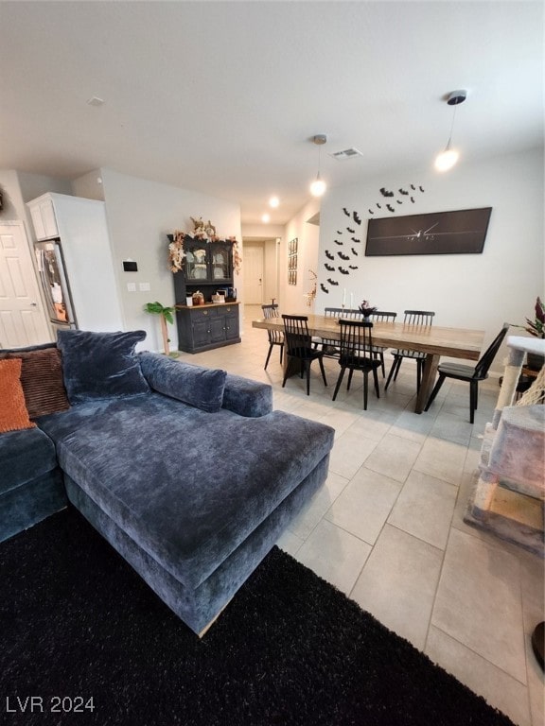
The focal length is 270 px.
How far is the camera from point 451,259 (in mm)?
3854

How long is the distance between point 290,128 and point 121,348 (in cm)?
264

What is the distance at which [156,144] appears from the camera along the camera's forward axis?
3041 millimetres

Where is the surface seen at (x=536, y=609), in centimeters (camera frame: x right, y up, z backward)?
(113, -106, -117)

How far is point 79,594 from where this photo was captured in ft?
3.96

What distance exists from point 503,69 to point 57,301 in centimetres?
523

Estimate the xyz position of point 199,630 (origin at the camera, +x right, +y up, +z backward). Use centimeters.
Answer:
(-28, -101, -103)

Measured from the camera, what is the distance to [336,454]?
217 centimetres

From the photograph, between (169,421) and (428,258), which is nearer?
(169,421)

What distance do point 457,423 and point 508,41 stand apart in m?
2.76

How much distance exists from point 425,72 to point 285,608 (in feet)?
11.1

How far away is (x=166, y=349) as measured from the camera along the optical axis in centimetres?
483

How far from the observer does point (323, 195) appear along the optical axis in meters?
4.75

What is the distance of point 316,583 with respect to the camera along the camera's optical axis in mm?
1252

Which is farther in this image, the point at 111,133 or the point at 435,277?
the point at 435,277

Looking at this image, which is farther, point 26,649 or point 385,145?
point 385,145

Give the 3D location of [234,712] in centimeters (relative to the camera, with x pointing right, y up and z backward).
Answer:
(-12, -113, -88)

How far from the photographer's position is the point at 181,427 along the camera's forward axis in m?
1.61

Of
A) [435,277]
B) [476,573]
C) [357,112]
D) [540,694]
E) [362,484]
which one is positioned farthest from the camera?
[435,277]

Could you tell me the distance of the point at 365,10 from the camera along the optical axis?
4.92ft

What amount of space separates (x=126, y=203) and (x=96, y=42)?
105 inches

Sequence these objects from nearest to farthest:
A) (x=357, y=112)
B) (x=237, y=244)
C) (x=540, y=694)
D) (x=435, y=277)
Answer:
1. (x=540, y=694)
2. (x=357, y=112)
3. (x=435, y=277)
4. (x=237, y=244)

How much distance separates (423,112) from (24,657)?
4.28 m
